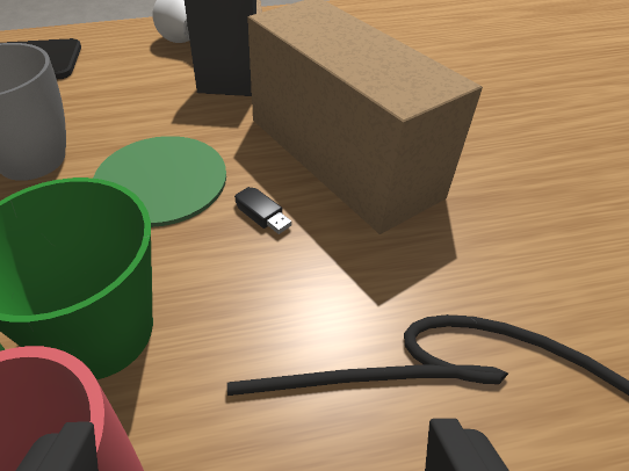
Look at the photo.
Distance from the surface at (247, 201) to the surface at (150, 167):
3.4 inches
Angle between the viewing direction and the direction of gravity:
43°
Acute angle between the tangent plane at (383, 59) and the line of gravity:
90°
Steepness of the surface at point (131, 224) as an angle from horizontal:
80°
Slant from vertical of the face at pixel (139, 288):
10°
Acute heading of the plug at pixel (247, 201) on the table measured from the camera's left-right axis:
44°
